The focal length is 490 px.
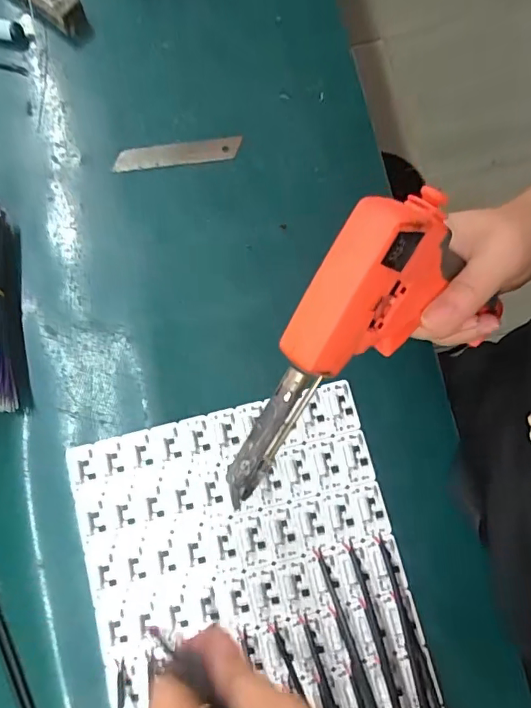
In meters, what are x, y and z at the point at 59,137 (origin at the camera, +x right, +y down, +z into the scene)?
(-0.153, -0.155, 0.373)

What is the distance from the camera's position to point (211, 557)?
30.7cm

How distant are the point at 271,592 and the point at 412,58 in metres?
1.536

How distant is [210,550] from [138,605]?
0.057 meters

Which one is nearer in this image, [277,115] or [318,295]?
[318,295]

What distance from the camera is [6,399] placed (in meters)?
0.309

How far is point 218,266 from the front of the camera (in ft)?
1.221

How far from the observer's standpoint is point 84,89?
1.252 ft

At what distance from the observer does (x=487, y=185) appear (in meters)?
1.273

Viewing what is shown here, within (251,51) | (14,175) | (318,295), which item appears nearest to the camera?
(318,295)

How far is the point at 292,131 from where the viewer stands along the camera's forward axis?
391 mm

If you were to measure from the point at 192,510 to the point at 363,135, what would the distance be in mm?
297

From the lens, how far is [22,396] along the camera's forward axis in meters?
0.319

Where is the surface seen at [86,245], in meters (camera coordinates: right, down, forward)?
(-0.130, -0.075, 0.359)

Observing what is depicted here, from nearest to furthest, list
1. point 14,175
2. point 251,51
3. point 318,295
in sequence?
point 318,295 → point 14,175 → point 251,51

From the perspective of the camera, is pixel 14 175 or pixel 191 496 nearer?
pixel 191 496

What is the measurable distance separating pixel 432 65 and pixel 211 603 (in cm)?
160.1

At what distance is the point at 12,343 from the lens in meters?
0.326

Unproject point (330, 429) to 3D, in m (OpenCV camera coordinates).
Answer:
(0.043, 0.054, 0.333)

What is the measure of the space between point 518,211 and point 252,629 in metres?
0.290

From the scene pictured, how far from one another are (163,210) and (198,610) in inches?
10.98

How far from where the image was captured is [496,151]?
126.3 centimetres

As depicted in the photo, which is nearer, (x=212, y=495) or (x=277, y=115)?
(x=212, y=495)
